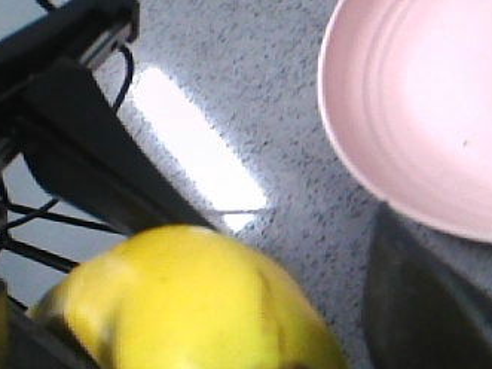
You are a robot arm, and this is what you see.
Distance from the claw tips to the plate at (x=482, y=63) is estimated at 25 cm.
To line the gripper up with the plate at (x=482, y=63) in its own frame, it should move 13 cm to the right and 3 cm down.
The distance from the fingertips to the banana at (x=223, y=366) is 2 cm.
